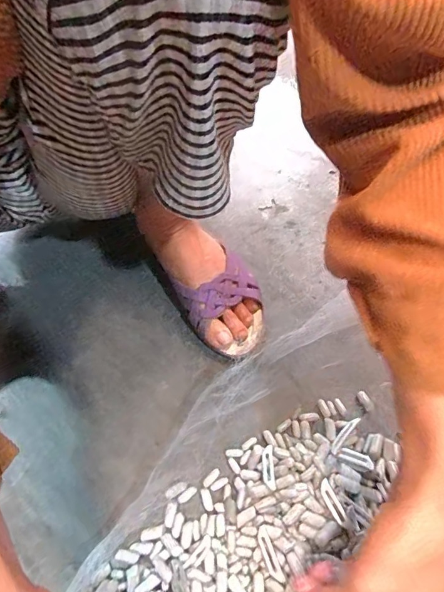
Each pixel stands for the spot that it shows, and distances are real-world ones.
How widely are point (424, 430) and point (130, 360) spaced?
1.022ft

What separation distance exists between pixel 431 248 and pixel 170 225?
0.29 meters

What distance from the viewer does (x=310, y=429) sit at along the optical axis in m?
0.39

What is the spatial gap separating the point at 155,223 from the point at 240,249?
111 millimetres

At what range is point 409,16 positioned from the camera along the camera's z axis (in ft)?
0.53

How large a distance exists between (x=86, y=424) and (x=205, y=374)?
128mm

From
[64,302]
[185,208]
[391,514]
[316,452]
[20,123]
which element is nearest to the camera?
[391,514]

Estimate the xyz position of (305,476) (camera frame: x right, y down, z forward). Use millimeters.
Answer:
(72, 156, 357)

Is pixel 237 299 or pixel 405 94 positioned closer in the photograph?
pixel 405 94

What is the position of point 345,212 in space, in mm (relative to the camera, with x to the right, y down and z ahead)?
(77, -52, 259)

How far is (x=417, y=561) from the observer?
0.713ft

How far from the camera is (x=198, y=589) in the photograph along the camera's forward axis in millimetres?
320

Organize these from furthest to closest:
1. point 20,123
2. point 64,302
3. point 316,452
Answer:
point 64,302, point 316,452, point 20,123

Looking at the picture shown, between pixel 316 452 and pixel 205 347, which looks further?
pixel 205 347

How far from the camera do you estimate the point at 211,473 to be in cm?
37.6

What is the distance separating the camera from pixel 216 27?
0.546 feet

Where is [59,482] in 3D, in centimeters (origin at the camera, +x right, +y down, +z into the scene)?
(-15.2, 17.4, 39.6)

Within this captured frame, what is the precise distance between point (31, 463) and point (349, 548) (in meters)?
0.29

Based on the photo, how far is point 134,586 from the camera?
1.087ft

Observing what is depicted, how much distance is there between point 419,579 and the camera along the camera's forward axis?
0.22 meters

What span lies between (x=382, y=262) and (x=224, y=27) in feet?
0.47

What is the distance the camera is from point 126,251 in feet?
1.73

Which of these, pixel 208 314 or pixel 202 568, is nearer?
pixel 202 568
